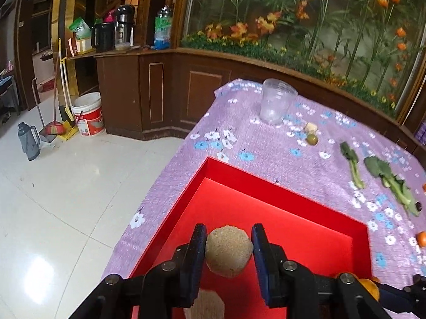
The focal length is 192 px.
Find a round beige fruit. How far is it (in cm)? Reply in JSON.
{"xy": [228, 256], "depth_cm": 10.3}
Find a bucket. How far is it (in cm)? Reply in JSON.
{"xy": [87, 113], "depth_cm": 119.8}
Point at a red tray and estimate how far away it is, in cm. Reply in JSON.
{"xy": [280, 193], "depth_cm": 21.8}
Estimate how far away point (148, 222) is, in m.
0.20
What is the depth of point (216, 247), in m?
0.11
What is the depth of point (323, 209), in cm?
21.1
